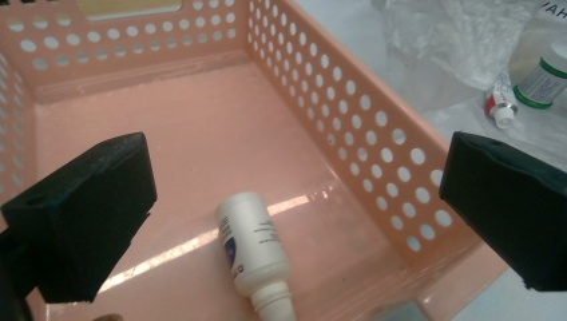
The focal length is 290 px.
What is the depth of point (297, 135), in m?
0.242
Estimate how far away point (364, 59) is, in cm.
31.5
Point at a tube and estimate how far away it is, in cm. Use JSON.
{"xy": [500, 106], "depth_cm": 27.5}
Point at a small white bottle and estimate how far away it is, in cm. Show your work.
Pixel: (254, 252)
Edge pixels: (232, 268), (284, 251)
Span in pixels = sqrt((284 - 232)^2 + (268 - 251)^2) = 55 px
Physical span ≈ 2.8 cm
Depth = focal length * physical span / span in pixels = 290 * 2.8 / 55 = 14.8 cm
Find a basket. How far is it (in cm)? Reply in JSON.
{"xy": [373, 134], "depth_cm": 17.4}
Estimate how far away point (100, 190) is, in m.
0.063
